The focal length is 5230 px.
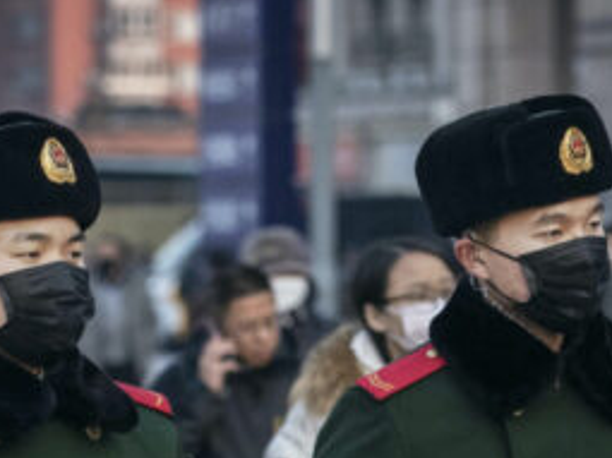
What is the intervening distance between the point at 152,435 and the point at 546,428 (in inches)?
45.3

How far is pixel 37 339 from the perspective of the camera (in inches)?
310

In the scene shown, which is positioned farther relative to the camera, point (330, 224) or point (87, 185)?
point (330, 224)

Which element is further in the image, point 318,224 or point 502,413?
point 318,224

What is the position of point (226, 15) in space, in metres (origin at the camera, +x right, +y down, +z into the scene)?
(-0.64, -1.73, 42.41)

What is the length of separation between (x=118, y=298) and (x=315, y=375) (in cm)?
2823

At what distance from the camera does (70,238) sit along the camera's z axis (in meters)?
8.12

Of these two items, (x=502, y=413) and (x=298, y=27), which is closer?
(x=502, y=413)

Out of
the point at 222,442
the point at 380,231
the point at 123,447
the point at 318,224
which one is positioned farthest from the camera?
the point at 380,231

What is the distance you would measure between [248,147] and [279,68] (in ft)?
2.23

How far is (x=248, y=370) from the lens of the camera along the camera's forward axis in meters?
16.6

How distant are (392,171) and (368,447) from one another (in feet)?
202

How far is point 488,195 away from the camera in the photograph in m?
9.29

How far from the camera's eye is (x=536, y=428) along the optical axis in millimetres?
9081

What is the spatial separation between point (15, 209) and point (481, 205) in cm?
149

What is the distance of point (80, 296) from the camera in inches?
312

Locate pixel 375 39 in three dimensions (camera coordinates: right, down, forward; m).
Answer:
(0.96, -2.61, 71.94)

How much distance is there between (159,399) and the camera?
828cm

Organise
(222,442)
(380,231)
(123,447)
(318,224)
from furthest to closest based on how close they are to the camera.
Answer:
(380,231) > (318,224) > (222,442) > (123,447)

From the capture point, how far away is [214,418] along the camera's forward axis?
1634cm

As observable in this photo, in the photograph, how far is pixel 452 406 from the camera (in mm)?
9167

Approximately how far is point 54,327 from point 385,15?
63899 millimetres

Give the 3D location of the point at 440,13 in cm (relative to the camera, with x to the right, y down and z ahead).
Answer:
(164, -263, 6369)
